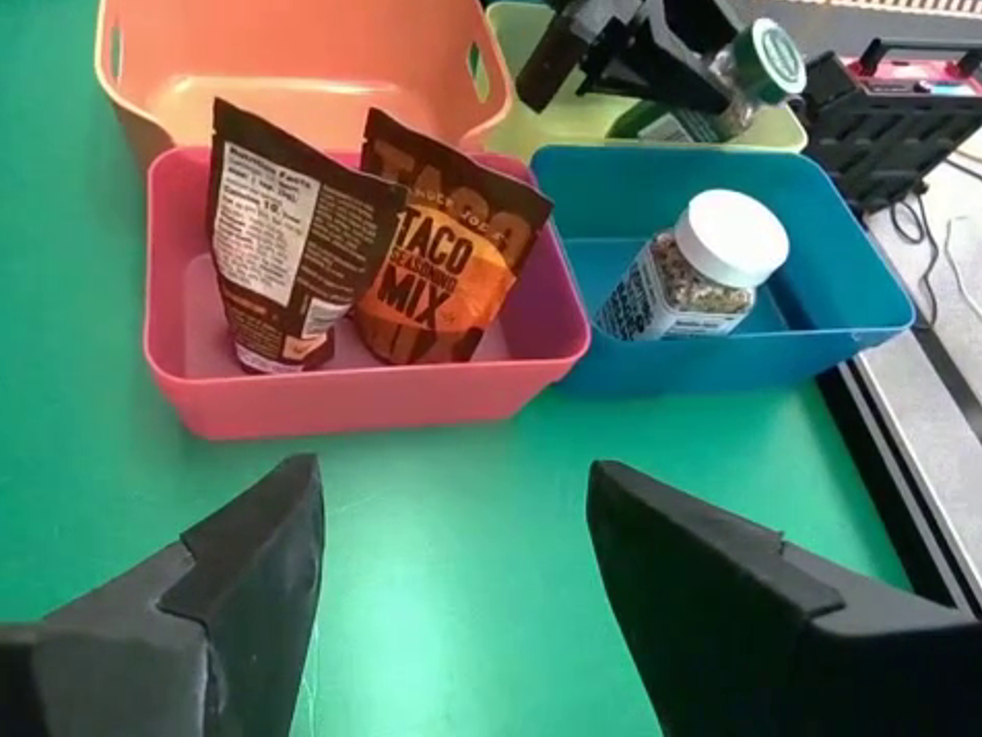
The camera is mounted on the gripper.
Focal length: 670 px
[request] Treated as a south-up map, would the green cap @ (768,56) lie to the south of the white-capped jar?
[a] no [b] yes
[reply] b
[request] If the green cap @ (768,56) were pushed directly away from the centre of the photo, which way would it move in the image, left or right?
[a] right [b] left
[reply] a
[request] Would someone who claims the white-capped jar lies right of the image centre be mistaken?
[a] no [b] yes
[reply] a
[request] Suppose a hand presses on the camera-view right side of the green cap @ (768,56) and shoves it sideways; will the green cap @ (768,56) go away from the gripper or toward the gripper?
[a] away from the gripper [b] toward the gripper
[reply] b
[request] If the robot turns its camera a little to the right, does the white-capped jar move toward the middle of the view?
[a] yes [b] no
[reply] a
